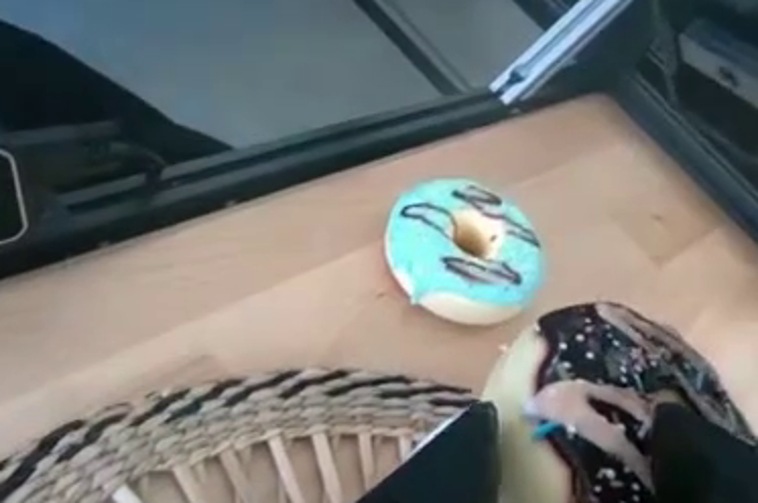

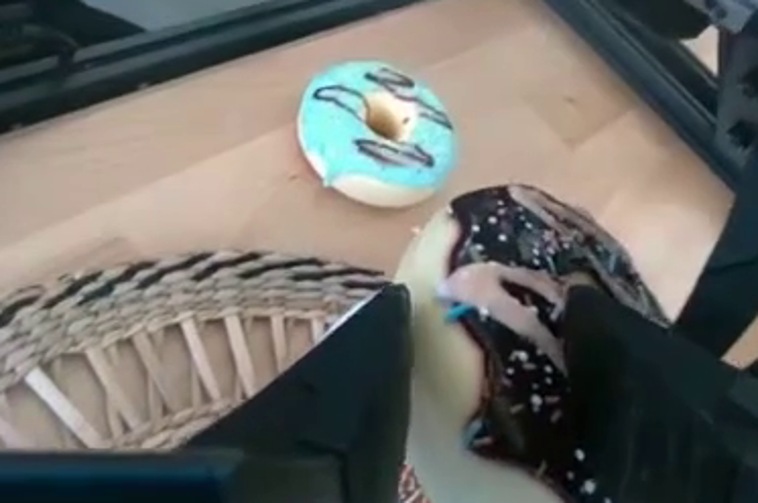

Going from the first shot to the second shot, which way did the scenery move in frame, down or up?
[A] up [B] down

A

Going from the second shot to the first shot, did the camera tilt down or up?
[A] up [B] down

A

